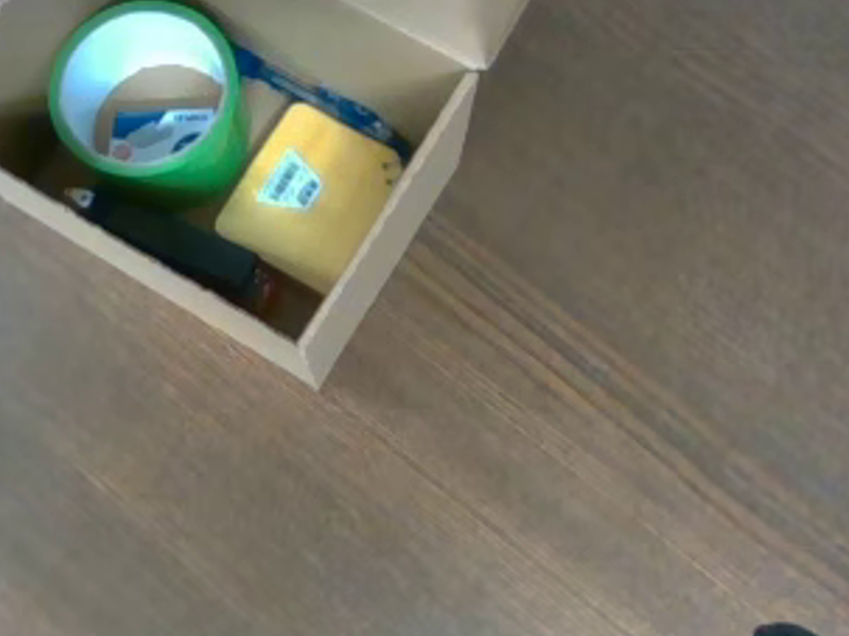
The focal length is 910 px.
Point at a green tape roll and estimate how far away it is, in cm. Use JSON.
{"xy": [147, 35], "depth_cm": 44.5}
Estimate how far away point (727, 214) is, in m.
0.45
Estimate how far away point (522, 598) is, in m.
0.42
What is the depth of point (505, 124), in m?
0.46
